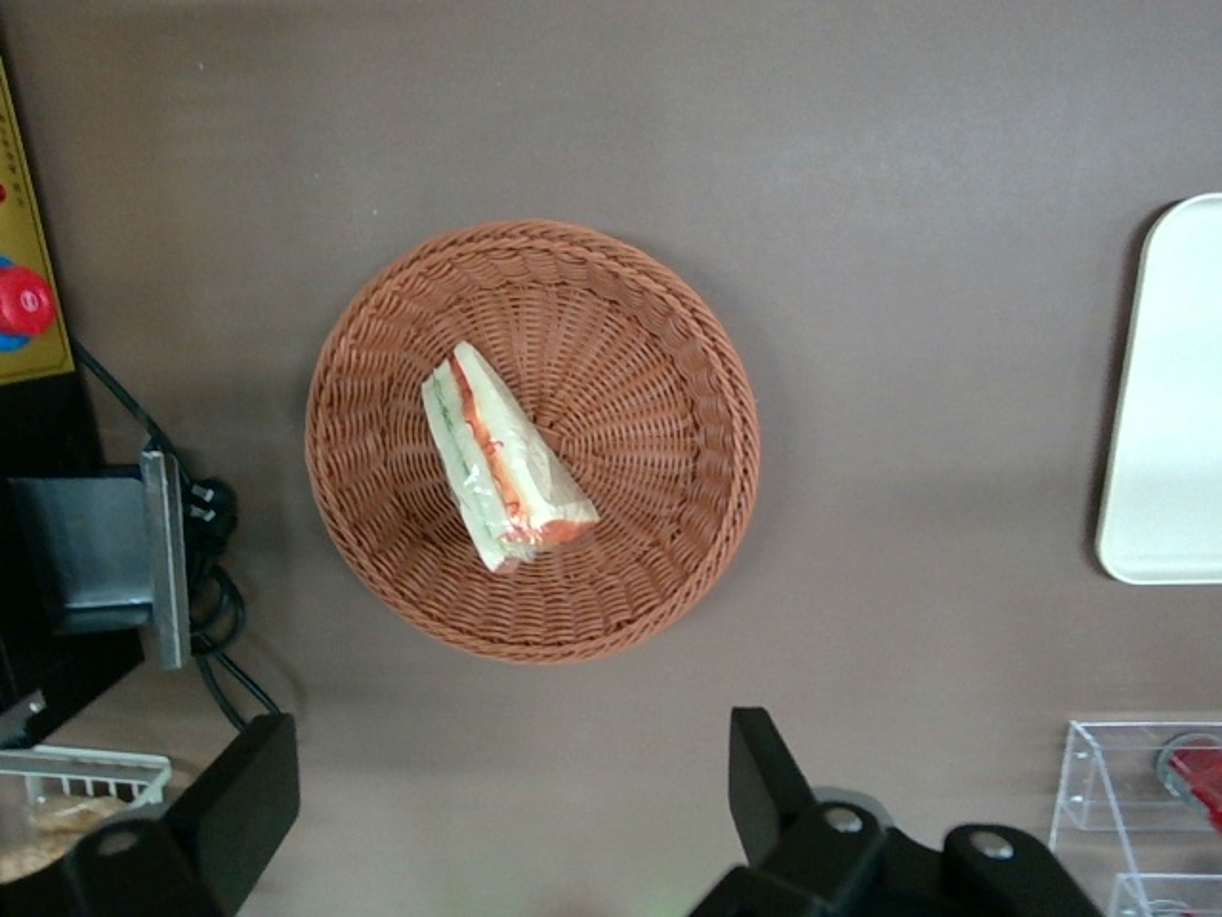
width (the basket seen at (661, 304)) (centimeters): 29.0
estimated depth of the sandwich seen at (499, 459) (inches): 17.0
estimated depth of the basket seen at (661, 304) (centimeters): 45.3
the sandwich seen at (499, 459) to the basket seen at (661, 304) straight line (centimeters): 13.6
